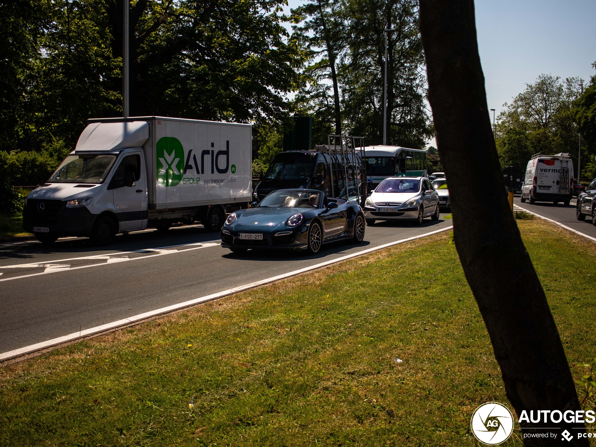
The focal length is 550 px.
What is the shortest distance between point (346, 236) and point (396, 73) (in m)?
37.2

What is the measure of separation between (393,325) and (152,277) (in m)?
4.80

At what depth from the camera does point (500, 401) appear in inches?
150

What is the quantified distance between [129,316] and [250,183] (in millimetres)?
12945

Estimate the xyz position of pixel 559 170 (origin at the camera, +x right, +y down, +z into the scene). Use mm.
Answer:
(15937, -3219, 33737)

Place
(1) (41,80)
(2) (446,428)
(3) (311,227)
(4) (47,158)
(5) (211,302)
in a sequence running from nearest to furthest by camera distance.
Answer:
(2) (446,428) → (5) (211,302) → (3) (311,227) → (1) (41,80) → (4) (47,158)

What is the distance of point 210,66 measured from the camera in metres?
24.9

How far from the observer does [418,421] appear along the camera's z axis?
3.49m

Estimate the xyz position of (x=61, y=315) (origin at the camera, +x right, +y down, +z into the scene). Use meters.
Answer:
(-2.85, 1.11, 6.62)

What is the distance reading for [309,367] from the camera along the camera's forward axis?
175 inches

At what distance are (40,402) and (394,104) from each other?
4645cm

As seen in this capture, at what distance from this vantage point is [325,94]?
46424 mm

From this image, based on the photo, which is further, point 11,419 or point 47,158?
point 47,158

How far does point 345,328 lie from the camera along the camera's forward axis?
5.56m

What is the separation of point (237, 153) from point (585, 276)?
12.2 metres

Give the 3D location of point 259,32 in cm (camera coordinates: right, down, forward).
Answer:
(-178, -878, 2539)

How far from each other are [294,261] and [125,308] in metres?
4.59

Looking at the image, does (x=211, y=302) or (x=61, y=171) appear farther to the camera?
(x=61, y=171)

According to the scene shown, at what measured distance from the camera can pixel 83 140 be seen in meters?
14.9

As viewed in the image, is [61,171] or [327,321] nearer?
[327,321]

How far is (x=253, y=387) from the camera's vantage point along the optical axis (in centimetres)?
403

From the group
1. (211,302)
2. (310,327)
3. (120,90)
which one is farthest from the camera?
(120,90)

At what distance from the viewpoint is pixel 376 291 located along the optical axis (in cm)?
731
